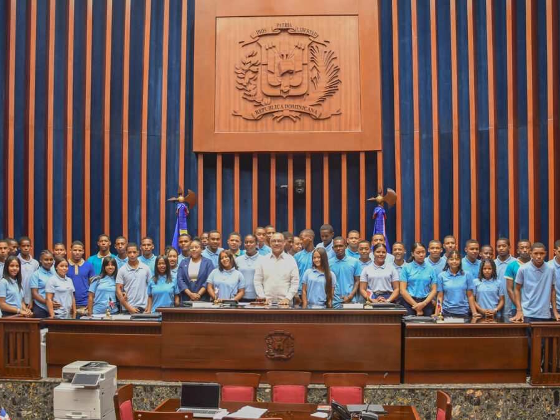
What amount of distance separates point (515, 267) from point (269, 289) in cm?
236

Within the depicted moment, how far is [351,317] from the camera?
533cm

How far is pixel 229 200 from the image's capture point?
886 centimetres

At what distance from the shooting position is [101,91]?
8728 mm

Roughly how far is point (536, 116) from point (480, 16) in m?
1.62

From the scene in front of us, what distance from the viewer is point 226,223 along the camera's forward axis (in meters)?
8.85

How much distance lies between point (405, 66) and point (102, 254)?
4743 mm

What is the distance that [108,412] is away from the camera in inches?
192

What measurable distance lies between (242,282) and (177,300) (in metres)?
0.68

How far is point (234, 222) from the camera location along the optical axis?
8638mm

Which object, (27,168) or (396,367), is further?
(27,168)

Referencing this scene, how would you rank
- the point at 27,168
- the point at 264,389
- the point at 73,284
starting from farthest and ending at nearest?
the point at 27,168, the point at 73,284, the point at 264,389

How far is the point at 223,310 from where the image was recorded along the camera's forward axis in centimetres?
535

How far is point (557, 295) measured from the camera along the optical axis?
5.76 meters

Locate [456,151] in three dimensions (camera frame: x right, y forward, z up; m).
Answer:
(2.35, 8.33, 0.78)

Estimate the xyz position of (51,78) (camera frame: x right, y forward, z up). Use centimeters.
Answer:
(-300, 832, 174)

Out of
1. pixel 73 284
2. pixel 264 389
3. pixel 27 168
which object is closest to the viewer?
pixel 264 389

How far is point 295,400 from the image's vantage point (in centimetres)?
445

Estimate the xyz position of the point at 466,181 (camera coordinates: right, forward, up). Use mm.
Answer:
(2483, 8314, 381)

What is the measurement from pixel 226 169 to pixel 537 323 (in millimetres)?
4960

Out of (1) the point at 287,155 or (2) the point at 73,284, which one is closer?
(2) the point at 73,284

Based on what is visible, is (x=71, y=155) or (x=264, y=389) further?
(x=71, y=155)

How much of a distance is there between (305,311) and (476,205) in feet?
12.4
